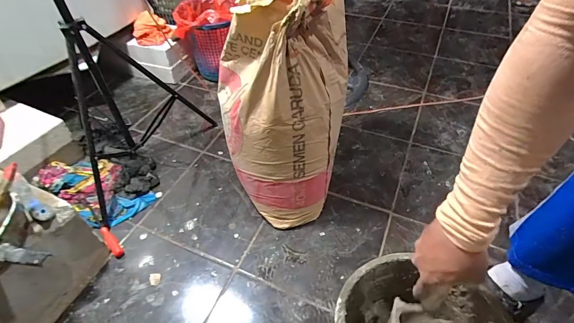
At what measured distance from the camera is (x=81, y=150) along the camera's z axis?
3.404 ft

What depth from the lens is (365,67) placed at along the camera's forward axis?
4.472 feet

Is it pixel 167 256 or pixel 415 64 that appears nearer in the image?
pixel 167 256

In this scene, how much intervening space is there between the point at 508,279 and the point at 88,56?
1078mm

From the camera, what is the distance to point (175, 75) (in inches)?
51.15

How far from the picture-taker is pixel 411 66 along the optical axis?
1.380 m

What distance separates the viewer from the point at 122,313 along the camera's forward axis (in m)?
0.703

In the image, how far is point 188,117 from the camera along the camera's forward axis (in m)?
1.170

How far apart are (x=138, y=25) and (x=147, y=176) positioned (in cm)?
64.6

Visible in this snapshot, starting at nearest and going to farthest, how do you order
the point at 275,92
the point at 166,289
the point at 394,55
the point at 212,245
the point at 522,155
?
the point at 522,155, the point at 275,92, the point at 166,289, the point at 212,245, the point at 394,55

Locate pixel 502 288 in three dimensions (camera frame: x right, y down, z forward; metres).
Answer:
(0.425, 0.251, 0.640)

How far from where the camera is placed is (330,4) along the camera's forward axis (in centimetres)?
62.5

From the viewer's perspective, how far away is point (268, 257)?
78.8cm

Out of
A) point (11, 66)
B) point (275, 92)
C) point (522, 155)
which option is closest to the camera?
point (522, 155)

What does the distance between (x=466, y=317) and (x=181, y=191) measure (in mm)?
748

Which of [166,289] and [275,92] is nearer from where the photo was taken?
[275,92]

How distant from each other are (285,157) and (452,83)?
91.7 cm

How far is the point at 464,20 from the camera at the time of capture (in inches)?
67.52

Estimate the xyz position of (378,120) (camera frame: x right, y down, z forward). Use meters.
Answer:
(0.318, -0.142, 1.130)

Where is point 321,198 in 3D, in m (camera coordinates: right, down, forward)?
(0.090, 0.096, 0.841)

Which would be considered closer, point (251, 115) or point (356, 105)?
point (251, 115)

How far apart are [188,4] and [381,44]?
864 mm

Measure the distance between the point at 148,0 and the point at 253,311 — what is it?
1278 mm
